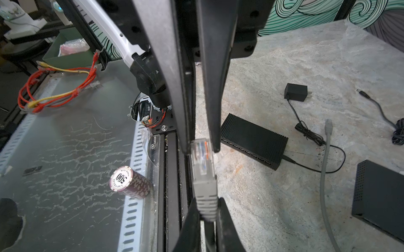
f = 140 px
The thin black lead at (x=313, y=170) sits 27 cm from the camera.
The distance between the lens and the grey-booted network plug at (x=202, y=161) is 8 cm.
The photo places the point at (x=342, y=195) at a depth of 26 cm.
Between the point at (x=51, y=116) and the point at (x=186, y=221), the one that lies farther from the camera is the point at (x=51, y=116).
With the point at (x=140, y=224) set to zero depth, the point at (x=302, y=104) sits at 12 cm.
The distance between the lens and the point at (x=54, y=101) is 46 cm.
In the real scene, the point at (x=342, y=195) and the thin black lead at (x=313, y=170) are separated by 6 cm, point to point.
